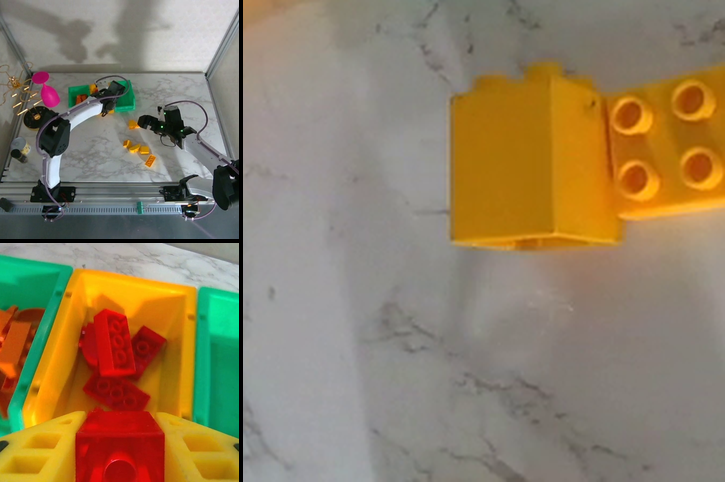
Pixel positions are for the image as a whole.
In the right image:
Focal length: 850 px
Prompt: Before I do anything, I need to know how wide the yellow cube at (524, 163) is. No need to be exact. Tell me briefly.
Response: 4 cm wide.

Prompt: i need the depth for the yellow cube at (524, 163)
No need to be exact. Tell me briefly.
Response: 20 cm from the camera.

